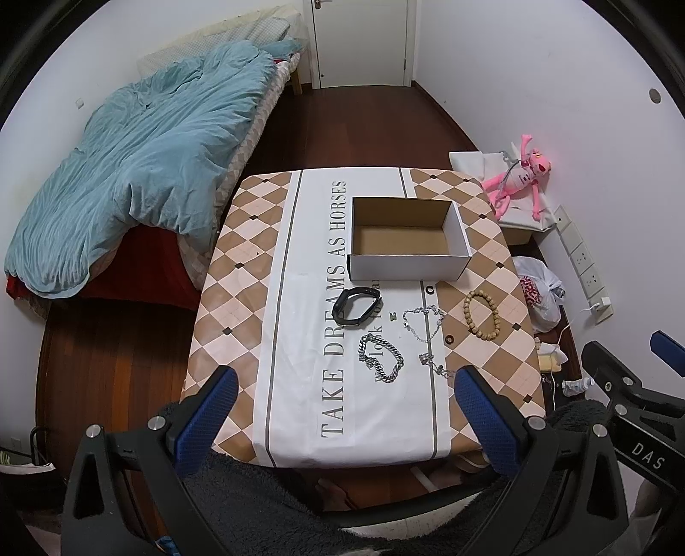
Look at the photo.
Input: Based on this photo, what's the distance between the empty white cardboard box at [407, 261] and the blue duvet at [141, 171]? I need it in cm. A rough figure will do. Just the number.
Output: 55
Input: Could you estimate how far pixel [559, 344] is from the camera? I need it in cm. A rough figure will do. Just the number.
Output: 75
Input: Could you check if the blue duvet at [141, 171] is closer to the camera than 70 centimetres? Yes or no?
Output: Yes.
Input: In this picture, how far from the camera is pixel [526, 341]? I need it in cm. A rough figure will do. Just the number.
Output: 35
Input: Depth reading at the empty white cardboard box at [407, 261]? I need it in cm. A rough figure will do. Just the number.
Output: 37
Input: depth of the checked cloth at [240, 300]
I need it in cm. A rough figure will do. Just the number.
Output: 41
